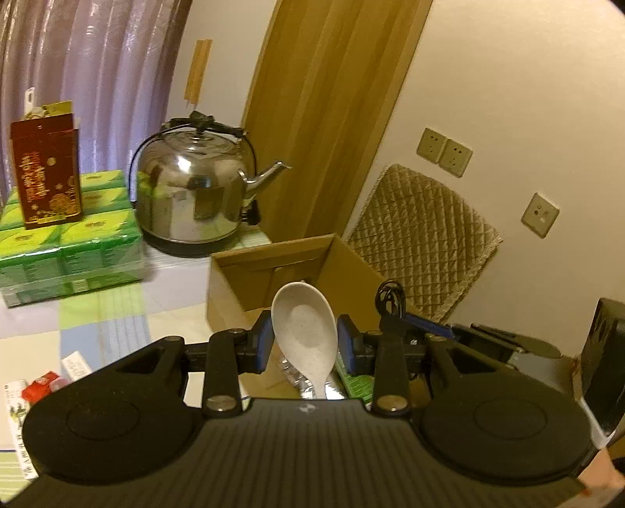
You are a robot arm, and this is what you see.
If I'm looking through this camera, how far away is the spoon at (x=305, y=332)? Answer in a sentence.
The spoon at (x=305, y=332) sits about 0.147 m away.
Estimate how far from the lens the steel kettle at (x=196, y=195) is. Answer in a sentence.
It's roughly 0.472 m from the lens.
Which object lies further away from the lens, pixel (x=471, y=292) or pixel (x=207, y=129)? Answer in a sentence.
Pixel (x=471, y=292) lies farther out.
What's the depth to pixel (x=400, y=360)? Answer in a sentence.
Its depth is about 0.079 m.
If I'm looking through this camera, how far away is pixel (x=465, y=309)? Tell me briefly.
0.765 m from the camera.
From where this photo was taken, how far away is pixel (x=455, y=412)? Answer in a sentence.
It's 0.051 m away.
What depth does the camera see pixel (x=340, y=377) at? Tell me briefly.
0.340 m from the camera.
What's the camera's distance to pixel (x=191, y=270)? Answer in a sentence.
The depth is 0.485 m.
